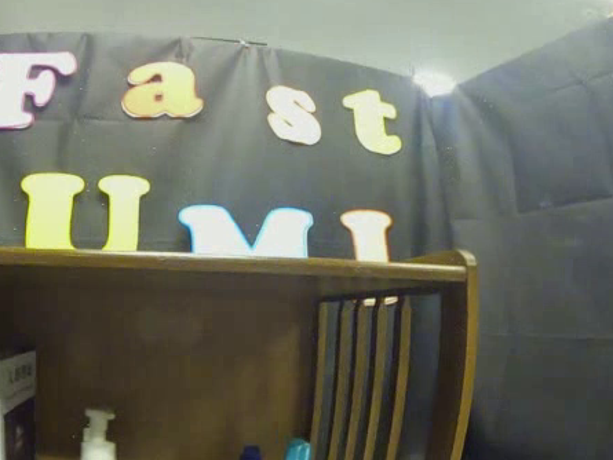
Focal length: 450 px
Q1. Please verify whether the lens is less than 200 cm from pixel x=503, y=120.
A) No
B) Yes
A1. B

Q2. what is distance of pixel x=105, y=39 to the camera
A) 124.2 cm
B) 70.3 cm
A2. A

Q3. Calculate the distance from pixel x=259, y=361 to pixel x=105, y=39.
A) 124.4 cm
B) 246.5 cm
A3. A

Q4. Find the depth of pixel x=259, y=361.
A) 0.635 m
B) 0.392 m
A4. A

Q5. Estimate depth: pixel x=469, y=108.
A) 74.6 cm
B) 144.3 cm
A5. B

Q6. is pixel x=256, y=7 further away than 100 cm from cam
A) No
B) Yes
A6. B

